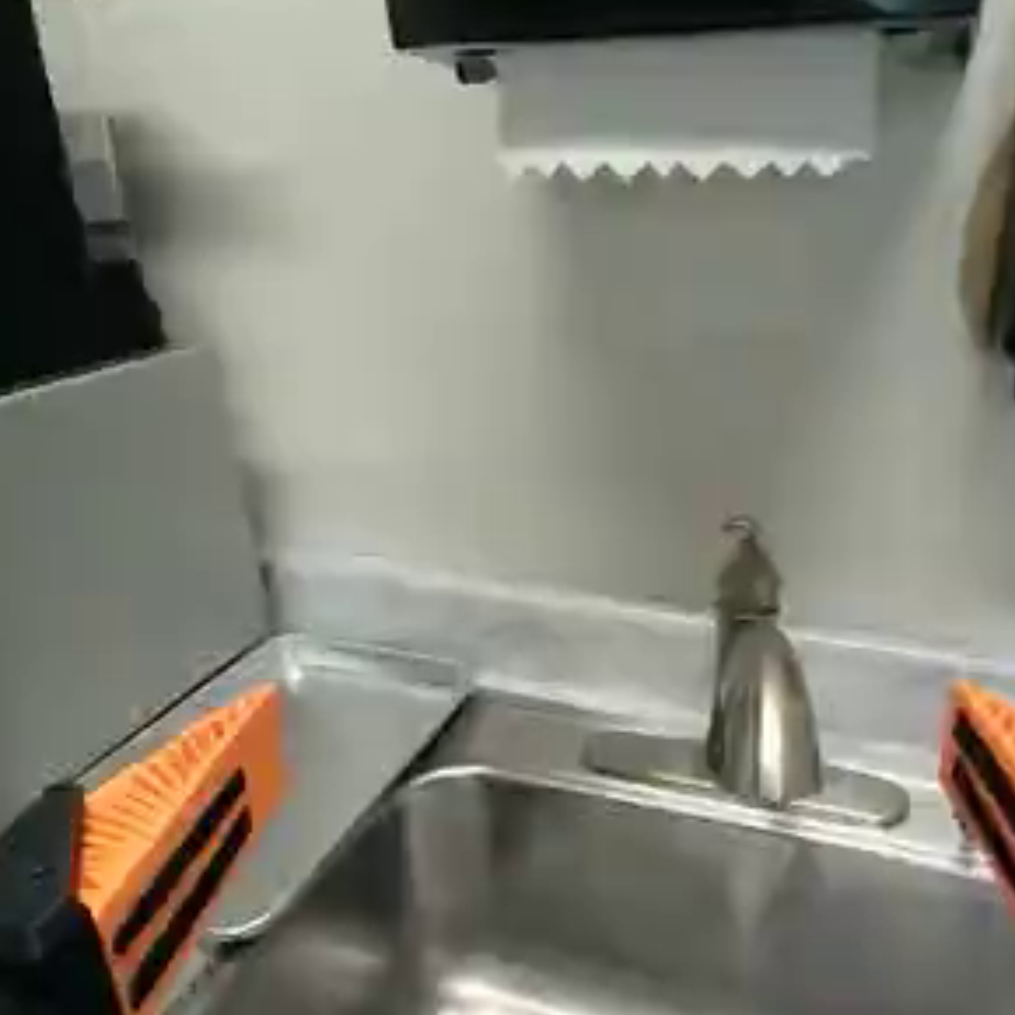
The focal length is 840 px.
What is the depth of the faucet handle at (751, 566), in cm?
61.1
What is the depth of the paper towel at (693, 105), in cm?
43.3
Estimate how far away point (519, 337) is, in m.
0.715
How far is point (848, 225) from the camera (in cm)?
60.7
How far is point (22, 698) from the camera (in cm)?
59.1
